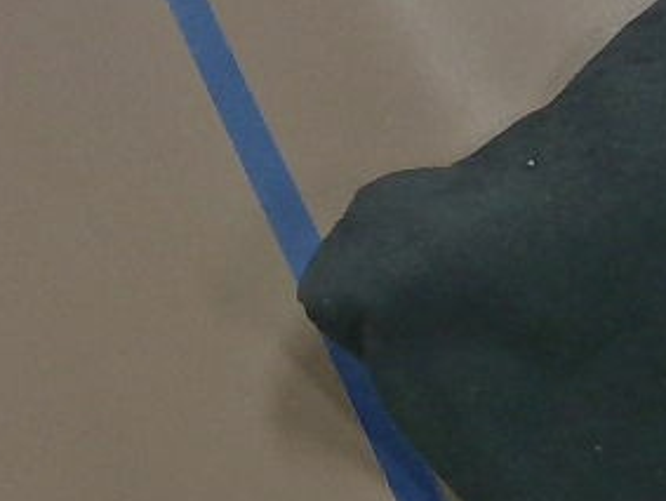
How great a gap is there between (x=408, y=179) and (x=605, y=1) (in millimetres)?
82

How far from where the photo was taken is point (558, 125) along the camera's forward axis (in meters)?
0.27

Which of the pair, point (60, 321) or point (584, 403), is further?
point (60, 321)

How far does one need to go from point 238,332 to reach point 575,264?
0.08 meters

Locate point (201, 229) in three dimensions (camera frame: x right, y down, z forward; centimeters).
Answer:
(-3.3, -0.5, 27.6)

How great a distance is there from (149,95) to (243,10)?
0.115ft

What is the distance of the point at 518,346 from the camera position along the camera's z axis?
0.24 meters

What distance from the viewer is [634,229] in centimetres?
25.2

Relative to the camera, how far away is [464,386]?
0.24 m

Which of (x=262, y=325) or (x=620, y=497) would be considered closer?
(x=620, y=497)

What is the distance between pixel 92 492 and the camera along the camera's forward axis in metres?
0.25

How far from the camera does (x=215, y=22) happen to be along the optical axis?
29.6 cm

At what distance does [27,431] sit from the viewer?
26.0 cm

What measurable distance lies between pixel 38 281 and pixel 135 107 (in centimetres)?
5.2

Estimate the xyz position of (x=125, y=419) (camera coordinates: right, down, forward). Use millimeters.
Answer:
(-48, 40, 260)

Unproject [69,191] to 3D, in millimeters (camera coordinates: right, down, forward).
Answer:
(-67, -15, 281)

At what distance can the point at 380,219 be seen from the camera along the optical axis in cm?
25.7

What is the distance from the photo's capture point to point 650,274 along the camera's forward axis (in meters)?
0.25

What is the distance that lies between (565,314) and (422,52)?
0.282 ft
